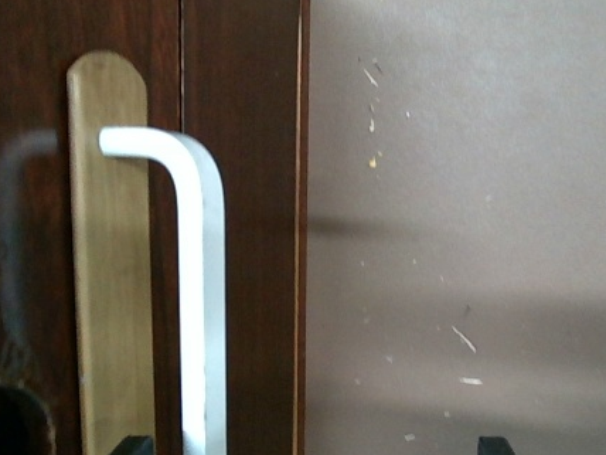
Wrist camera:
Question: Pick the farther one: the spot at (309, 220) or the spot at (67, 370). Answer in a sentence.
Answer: I think the spot at (309, 220).

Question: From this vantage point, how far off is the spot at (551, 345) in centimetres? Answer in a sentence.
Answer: It's about 25.9cm away.

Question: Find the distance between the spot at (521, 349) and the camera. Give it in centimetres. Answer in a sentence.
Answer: Its depth is about 26.5cm.

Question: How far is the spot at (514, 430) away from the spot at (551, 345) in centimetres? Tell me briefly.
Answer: About 4.9cm apart.

